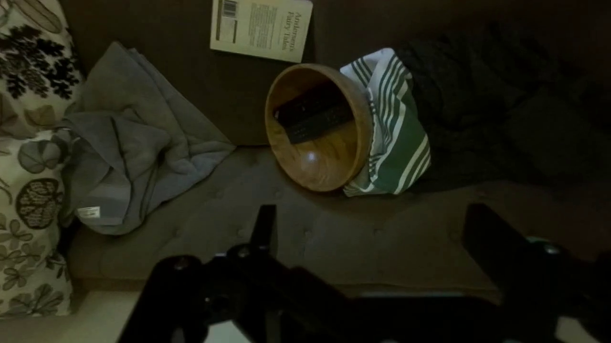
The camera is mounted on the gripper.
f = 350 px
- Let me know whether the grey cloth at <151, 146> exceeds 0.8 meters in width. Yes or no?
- No.
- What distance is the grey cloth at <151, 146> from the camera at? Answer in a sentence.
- Along the camera's viewing axis, the grey cloth at <151, 146> is 80.8 centimeters out.
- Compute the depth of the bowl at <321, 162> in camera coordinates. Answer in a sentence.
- From the lens, the bowl at <321, 162> is about 84.4 centimeters away.
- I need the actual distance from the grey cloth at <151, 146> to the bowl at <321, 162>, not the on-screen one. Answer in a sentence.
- The grey cloth at <151, 146> and the bowl at <321, 162> sit about 39.6 centimeters from each other.
